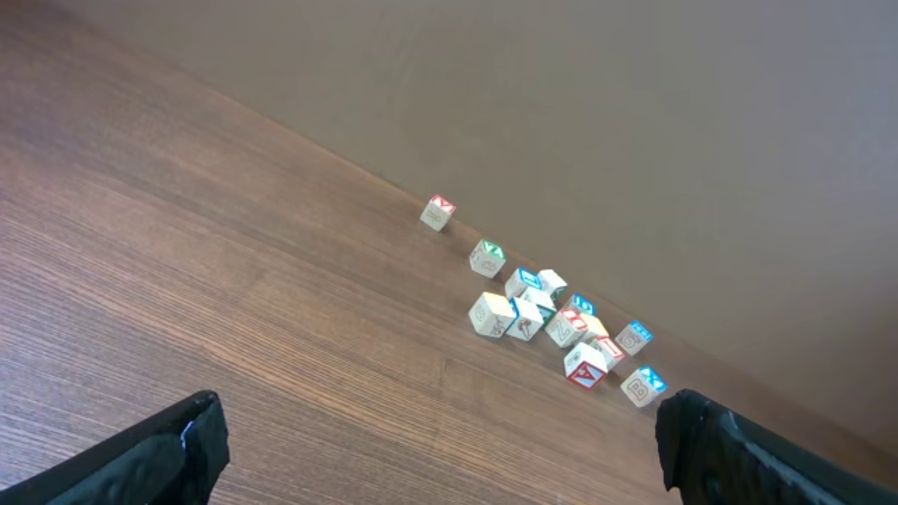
(1) If you cut the photo in half but wanted to keep the cream cube located at column 584, row 359, which half would you keep, right or left?
A. left
B. right
Solution: B.
(2) If you guide a person facing the camera toward the cream cube located at column 584, row 359 by clock directions, with 12 straight ahead, is it closer to 9 o'clock or 3 o'clock?
A. 9 o'clock
B. 3 o'clock
Solution: A.
